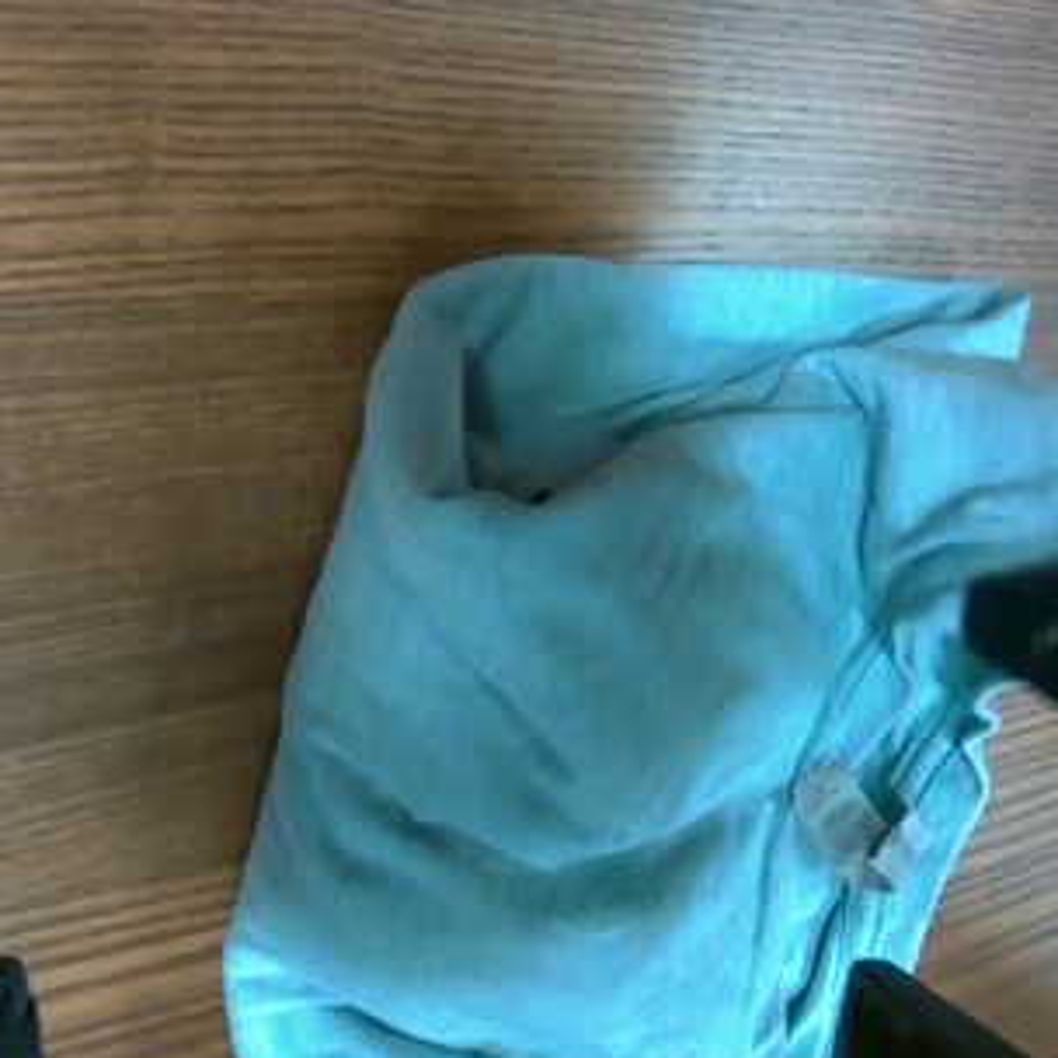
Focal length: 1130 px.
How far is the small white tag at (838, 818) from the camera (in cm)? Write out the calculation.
True size: about 3.4 cm
Endpoints: (793, 788), (912, 867)
Size in pixels = sqrt((912 - 793)^2 + (867 - 788)^2) = 143 px
Distance from the camera = focal length * true size / size in pixels = 1130 * 3.4 / 143 = 26.9 cm
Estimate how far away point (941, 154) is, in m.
0.277
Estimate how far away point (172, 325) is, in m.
0.204
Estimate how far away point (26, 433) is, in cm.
19.8
